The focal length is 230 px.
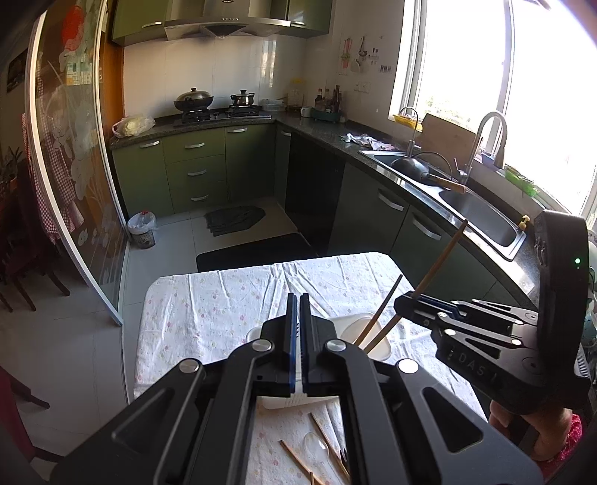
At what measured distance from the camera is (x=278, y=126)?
1.554 metres

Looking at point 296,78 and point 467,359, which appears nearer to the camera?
point 467,359

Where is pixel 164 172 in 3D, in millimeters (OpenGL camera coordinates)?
(-979, 531, -1445)

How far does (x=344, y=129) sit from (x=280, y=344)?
5.351 ft

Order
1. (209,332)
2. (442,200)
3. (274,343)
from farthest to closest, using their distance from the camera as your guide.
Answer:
(442,200) > (209,332) > (274,343)

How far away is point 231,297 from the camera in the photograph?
0.432m

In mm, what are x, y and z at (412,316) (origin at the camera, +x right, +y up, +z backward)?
(91, -57, -159)

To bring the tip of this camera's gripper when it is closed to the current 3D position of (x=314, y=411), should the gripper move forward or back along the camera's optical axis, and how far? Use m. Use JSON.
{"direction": "forward", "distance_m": 0.148}

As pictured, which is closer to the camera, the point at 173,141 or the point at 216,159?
the point at 173,141

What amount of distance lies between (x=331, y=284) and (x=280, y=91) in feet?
7.078

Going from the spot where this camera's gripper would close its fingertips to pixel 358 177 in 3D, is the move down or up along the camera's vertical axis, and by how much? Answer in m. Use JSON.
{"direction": "up", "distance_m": 0.330}

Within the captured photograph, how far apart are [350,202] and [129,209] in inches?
64.45

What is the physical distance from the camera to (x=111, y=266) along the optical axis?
3.492 ft

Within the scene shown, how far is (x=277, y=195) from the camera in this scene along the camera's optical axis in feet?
6.376

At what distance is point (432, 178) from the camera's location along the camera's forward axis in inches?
32.62

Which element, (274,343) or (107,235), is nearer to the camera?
(274,343)

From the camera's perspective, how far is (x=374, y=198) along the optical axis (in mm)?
900

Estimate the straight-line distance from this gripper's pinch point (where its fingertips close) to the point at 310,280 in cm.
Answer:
36.2

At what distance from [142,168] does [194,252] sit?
29.43 inches

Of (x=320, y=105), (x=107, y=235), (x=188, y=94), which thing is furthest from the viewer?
(x=320, y=105)

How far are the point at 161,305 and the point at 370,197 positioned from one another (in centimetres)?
84.7

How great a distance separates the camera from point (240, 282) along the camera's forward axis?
1.524 ft

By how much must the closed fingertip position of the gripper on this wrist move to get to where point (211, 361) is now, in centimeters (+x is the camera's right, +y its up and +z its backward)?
(-14.1, -15.7, -19.4)

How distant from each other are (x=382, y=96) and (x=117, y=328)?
225.4 centimetres

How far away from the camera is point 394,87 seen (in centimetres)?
116.0

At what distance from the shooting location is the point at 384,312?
0.433 metres

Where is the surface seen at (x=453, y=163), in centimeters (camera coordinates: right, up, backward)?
(72.3, 37.5, -83.1)
